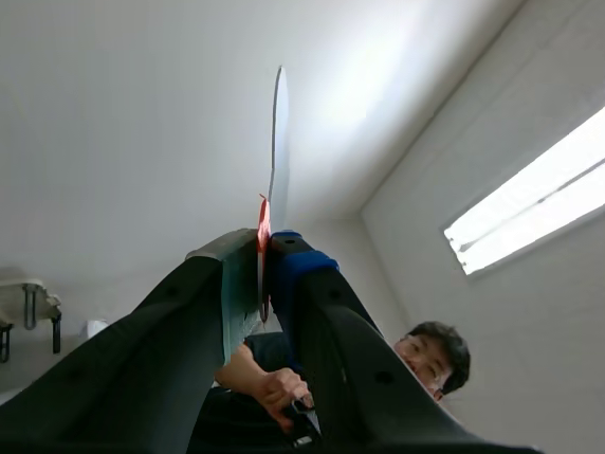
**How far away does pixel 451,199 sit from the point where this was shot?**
About 1.84 m.

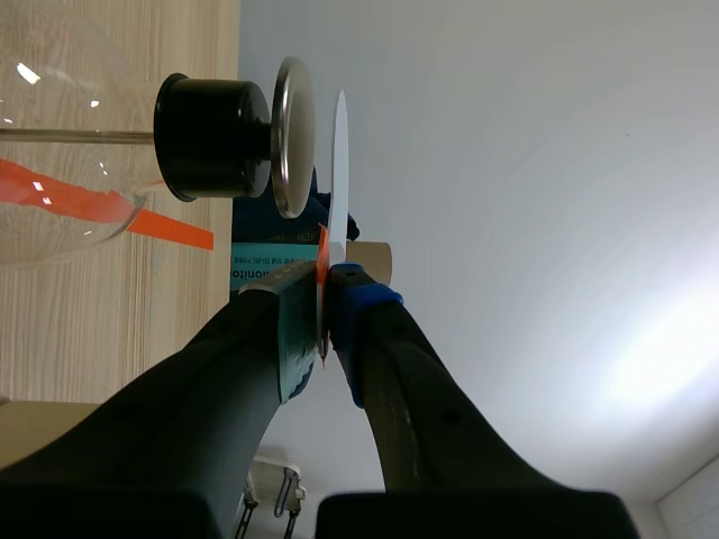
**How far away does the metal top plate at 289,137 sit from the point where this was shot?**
About 0.12 m.

